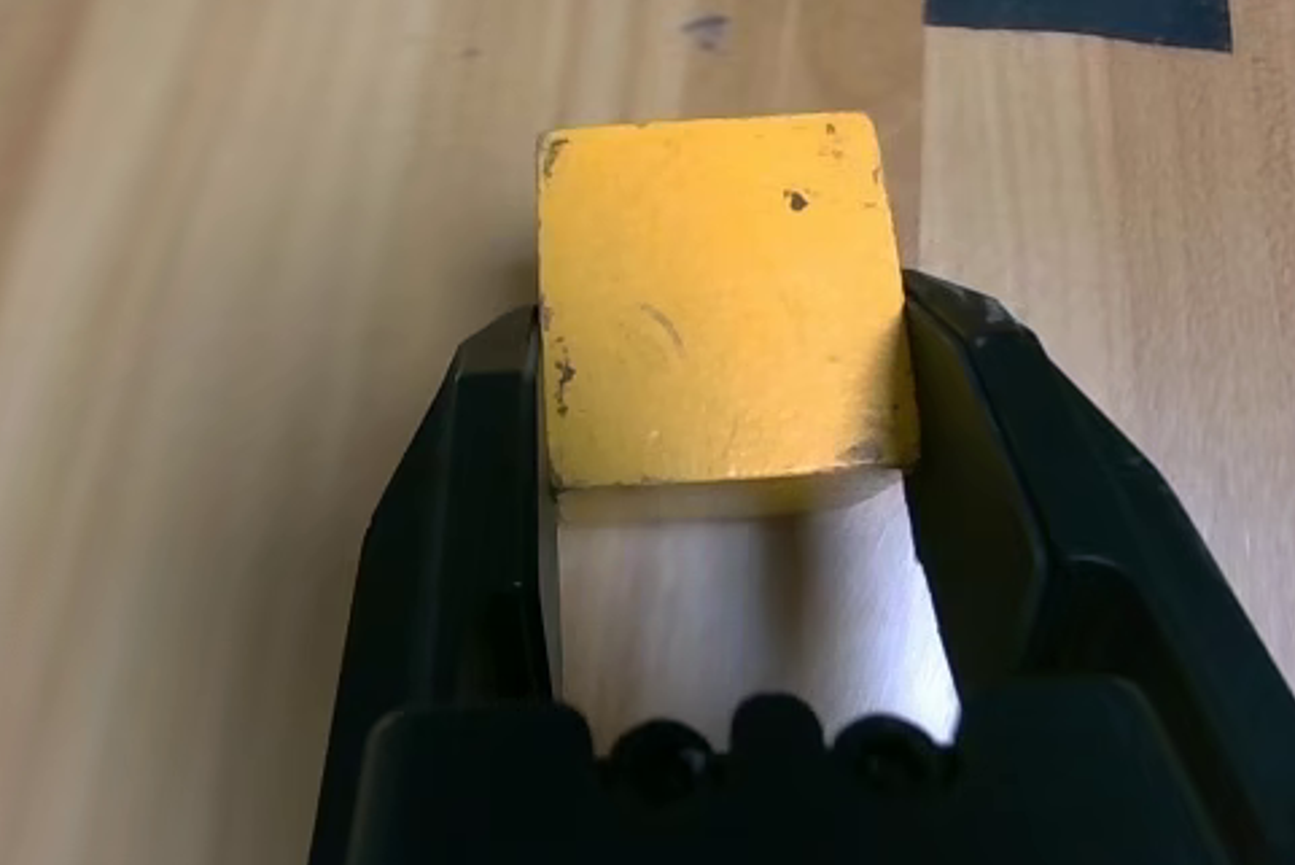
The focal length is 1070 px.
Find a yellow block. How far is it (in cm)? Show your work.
Location: (722, 295)
Edges: (542, 328), (902, 307)
Apparent size = √((902 - 542)² + (328 - 307)²) = 361 px
Real size ≈ 3.9 cm
Distance = focal length × real size / apparent size = 1070 × 3.9 / 361 = 11.6 cm
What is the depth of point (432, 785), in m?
0.060
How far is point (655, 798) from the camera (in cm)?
6.2
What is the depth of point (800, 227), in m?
0.119
